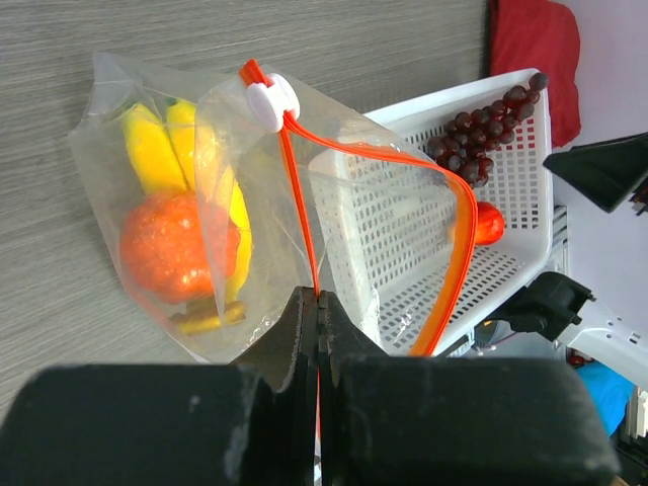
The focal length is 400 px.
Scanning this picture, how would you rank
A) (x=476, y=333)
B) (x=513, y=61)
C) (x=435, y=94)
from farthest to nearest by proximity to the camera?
(x=476, y=333) > (x=513, y=61) > (x=435, y=94)

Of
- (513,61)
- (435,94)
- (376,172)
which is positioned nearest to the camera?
(435,94)

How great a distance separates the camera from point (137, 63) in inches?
12.40

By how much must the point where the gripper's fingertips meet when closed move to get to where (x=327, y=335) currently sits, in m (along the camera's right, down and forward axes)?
(0.004, 0.004, -0.053)

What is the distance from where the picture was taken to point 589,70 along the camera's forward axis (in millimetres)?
685

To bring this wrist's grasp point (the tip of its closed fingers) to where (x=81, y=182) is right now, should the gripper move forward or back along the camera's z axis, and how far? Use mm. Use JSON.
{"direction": "forward", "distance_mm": 155}

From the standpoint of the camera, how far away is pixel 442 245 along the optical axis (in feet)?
1.88

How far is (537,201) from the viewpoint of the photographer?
54.1cm

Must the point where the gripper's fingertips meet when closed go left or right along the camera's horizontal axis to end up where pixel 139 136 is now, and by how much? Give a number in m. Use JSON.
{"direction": "left", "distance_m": 0.130}

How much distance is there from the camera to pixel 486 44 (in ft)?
1.87

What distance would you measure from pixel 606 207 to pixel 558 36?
15.53 inches

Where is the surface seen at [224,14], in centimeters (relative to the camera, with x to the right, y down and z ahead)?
(-8.9, -20.4, 34.9)

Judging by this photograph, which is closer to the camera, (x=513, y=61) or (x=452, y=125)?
(x=452, y=125)

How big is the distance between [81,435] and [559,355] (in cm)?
103.9

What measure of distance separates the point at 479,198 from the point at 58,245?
0.53 m

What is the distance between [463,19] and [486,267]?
0.34 m

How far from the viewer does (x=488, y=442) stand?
0.099ft

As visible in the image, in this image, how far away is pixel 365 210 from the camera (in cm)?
47.4

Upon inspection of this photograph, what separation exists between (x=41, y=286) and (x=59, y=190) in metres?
0.07

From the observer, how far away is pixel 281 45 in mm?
386

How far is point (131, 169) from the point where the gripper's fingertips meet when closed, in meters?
0.24

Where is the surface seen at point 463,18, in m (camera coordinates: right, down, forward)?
(0.188, -0.307, 0.534)

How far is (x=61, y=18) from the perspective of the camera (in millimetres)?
282

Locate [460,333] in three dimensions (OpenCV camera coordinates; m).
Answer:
(0.154, 0.101, 0.452)

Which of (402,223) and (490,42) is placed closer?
(402,223)

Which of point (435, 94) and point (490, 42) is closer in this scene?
point (435, 94)

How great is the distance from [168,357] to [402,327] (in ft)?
0.84
